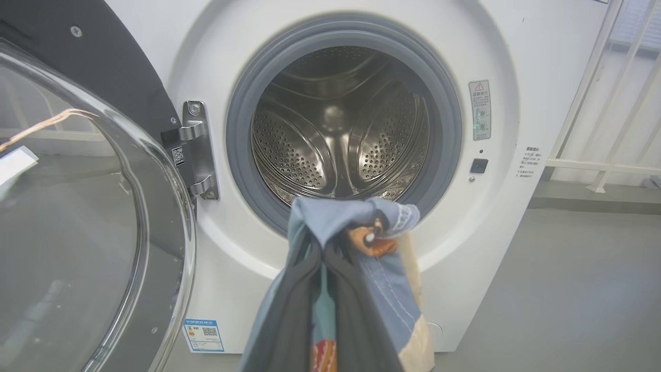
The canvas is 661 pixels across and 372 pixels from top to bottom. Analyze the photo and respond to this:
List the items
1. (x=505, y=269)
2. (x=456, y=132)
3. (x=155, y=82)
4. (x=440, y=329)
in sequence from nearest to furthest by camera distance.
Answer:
1. (x=155, y=82)
2. (x=456, y=132)
3. (x=440, y=329)
4. (x=505, y=269)

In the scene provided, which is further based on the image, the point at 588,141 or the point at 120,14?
the point at 588,141

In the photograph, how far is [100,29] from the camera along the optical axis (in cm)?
18.8

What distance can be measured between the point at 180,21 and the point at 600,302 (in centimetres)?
119.0

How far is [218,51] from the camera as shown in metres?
0.29

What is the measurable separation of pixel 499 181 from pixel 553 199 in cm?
115.7

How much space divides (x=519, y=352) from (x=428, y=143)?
577 millimetres

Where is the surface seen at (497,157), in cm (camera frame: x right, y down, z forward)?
(24.4, -2.9, 35.8)

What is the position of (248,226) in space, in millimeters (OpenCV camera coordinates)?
(-125, 75, 396)

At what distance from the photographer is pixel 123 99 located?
213 mm

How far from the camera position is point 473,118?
0.34m

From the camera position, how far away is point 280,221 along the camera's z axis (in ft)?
1.29

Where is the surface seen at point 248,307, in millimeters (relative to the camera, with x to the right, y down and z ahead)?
(-141, 229, 443)

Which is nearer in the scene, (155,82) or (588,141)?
(155,82)

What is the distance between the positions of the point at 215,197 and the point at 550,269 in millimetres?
1055

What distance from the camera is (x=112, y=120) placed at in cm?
15.7

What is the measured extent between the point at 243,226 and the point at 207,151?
128 mm

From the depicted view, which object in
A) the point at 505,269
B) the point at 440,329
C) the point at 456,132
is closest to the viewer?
the point at 456,132

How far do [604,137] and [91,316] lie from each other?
167.1cm

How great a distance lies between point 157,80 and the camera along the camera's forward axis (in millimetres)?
246

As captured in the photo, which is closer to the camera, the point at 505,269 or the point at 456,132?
the point at 456,132

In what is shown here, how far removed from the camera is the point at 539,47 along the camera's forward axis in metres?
0.28

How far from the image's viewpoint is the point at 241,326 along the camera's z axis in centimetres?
46.3
